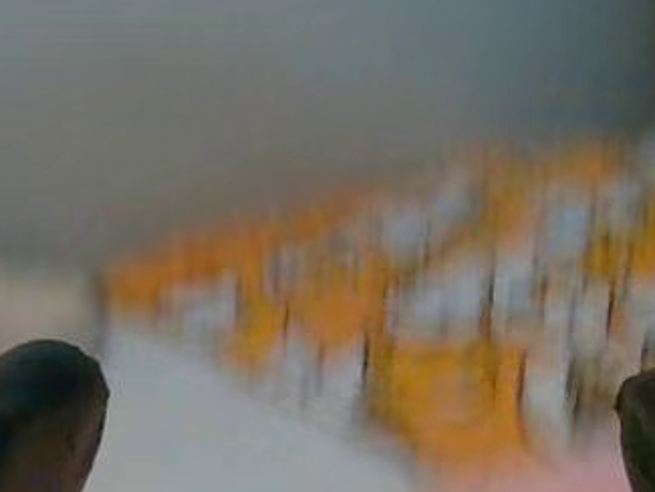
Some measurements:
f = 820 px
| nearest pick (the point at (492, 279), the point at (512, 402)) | the point at (512, 402) |
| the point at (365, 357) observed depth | 0.790m |
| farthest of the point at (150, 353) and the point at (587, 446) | the point at (150, 353) |
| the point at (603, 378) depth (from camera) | 0.652m |
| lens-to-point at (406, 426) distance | 0.660m |
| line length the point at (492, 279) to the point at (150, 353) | 0.392m |
